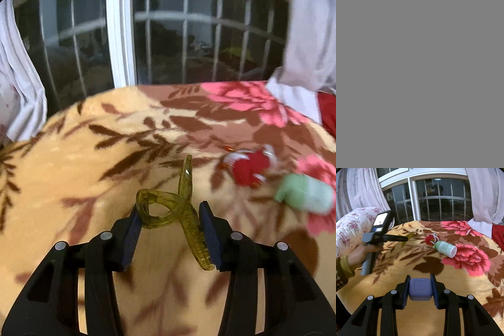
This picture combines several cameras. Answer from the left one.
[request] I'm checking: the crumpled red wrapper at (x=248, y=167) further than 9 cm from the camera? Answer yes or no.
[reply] yes
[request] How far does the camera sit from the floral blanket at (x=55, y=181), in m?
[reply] 0.193 m from the camera.
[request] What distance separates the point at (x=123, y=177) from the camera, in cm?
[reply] Maybe 20.1 cm.
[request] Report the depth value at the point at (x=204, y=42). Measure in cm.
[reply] Roughly 37.3 cm from the viewpoint.
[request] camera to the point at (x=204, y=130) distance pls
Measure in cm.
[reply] About 26.4 cm from the camera.
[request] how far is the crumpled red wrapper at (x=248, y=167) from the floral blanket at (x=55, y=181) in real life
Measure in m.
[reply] Around 0.267 m, point to point.
